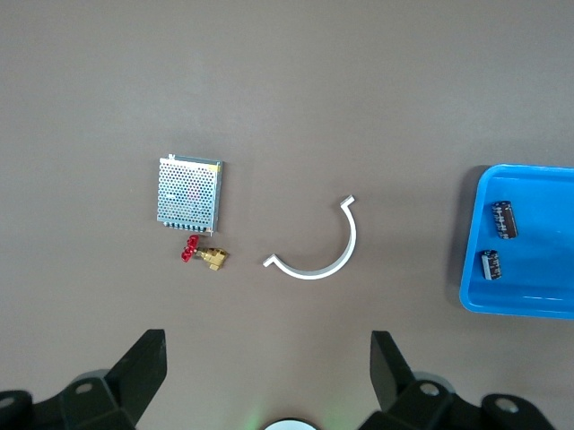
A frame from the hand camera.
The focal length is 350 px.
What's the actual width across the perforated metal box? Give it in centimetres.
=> My estimate is 10.6 centimeters.
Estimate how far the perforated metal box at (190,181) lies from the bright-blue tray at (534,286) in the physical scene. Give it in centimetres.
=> The distance is about 64.8 centimeters.
